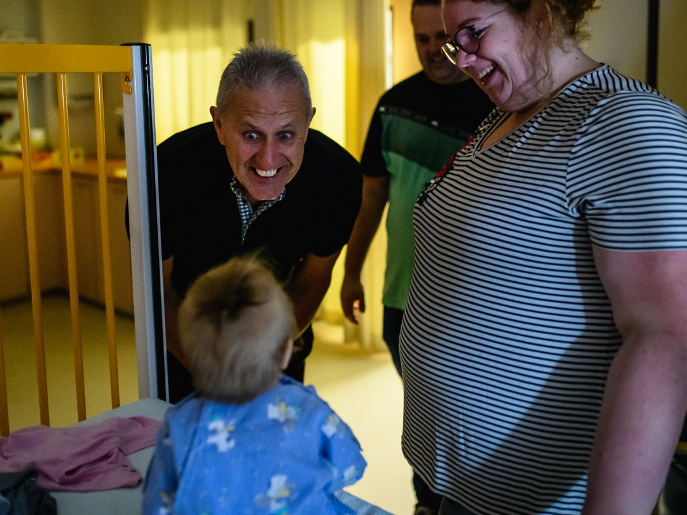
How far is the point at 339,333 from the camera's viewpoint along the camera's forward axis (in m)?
4.10

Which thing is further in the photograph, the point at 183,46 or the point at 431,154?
the point at 183,46

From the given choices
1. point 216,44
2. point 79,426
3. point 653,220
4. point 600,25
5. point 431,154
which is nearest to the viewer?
point 653,220

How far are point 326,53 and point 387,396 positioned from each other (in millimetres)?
1864

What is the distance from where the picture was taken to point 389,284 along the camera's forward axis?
216 cm

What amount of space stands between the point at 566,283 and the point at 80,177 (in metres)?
4.07

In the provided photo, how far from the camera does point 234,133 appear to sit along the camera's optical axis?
1.44m

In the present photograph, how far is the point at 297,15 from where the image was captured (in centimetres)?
374

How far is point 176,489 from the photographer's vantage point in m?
0.92

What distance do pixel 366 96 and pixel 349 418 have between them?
63.6 inches

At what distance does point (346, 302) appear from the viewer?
2165 millimetres

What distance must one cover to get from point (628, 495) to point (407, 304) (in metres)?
0.50

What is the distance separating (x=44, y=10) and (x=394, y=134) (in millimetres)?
3899

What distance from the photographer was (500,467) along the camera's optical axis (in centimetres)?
100

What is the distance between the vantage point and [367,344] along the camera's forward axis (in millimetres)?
3760

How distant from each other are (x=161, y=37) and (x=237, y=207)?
333 cm

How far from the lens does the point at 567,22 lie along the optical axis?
3.16ft

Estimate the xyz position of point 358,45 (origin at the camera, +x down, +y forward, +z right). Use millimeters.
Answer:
(-1073, 3471, 75)

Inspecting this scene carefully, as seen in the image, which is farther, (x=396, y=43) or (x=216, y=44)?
(x=216, y=44)

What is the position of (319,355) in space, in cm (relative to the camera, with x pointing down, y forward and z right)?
(53, 373, -13)

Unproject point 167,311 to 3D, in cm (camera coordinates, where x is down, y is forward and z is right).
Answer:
(13, 163, -42)

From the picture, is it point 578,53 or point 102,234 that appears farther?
point 102,234

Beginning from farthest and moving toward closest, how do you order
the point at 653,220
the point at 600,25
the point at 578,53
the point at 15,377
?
the point at 15,377 > the point at 600,25 > the point at 578,53 > the point at 653,220
